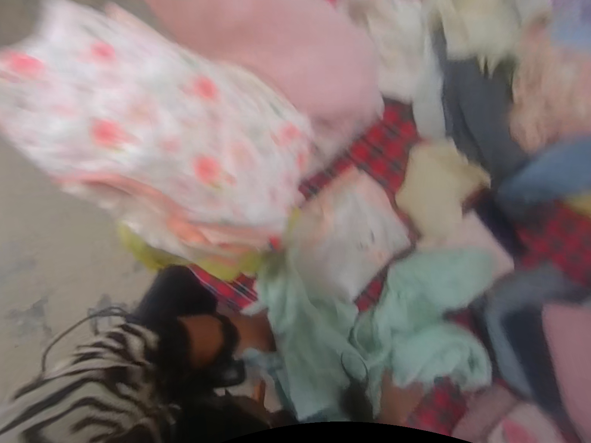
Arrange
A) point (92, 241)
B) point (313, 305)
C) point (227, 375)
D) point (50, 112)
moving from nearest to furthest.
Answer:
point (50, 112), point (227, 375), point (313, 305), point (92, 241)

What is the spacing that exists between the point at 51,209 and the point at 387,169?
1.116 meters

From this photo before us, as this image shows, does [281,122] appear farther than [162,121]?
Yes

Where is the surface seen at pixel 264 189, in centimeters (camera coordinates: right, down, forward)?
(-3.7, -3.9, 36.2)

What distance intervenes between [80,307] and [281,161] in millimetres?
1085

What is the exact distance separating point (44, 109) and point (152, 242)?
0.199 m

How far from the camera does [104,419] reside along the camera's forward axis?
210 millimetres

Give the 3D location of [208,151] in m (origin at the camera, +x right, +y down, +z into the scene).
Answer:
(-0.098, -0.079, 0.337)

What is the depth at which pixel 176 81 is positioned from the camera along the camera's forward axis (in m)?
0.328

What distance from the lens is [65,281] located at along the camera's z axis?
3.467ft

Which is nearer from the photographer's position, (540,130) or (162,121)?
(162,121)

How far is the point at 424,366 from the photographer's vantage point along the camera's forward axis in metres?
0.560

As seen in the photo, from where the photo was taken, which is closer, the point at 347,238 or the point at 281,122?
the point at 281,122

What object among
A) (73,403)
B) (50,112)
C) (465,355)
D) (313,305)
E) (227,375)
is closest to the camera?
(73,403)

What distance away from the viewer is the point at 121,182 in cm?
32.4

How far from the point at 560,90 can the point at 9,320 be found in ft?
5.516

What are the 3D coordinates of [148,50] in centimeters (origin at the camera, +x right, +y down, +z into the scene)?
(-16.6, -19.3, 33.8)

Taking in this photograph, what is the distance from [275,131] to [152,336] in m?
0.284

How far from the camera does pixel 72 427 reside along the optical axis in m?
0.192

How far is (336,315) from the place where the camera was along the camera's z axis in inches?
22.04

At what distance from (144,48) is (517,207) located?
0.750m

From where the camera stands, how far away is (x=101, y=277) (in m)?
1.081

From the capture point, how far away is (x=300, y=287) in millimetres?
531
